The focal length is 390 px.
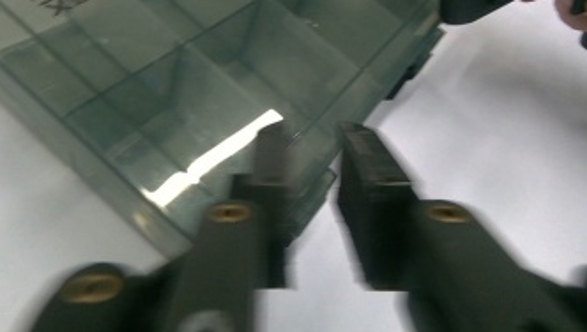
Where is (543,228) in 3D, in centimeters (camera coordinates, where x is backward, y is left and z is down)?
(-22.1, -13.9, 3.5)

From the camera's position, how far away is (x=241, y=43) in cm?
18.3

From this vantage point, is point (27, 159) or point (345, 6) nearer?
point (27, 159)

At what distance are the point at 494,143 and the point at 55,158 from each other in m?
0.23

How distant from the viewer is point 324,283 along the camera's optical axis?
0.517 feet

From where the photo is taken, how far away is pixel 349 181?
0.308ft

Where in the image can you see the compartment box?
(190,71)

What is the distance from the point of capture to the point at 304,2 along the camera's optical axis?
0.20 meters

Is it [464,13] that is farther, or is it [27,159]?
[464,13]

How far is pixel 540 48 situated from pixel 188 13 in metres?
0.29

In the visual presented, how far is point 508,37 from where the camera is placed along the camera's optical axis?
0.31 m

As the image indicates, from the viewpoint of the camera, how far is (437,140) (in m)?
0.22

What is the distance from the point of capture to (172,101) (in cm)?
15.7

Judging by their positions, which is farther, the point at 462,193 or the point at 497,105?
the point at 497,105

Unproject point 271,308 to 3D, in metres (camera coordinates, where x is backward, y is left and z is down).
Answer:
(-0.145, 0.008, 0.053)

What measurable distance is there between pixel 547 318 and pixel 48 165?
0.15 m

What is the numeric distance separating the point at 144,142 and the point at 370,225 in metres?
0.10

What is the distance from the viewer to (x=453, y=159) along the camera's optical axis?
0.723 ft
